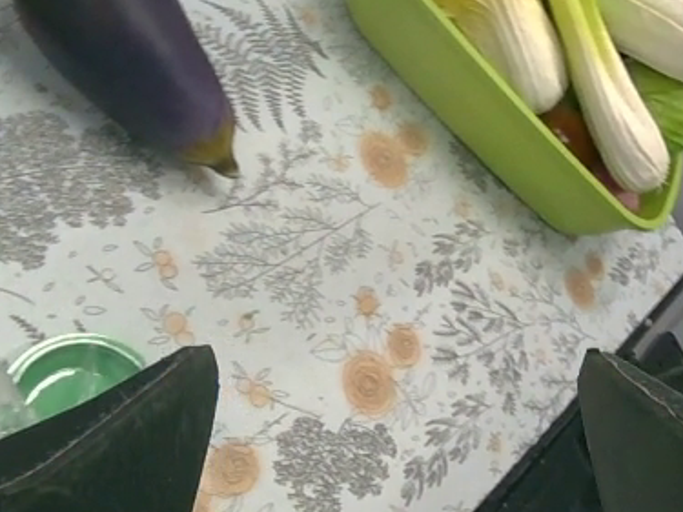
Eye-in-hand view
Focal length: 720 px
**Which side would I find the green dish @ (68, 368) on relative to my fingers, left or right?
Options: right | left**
left

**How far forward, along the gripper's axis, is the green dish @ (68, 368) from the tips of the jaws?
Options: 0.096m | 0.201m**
0.096m

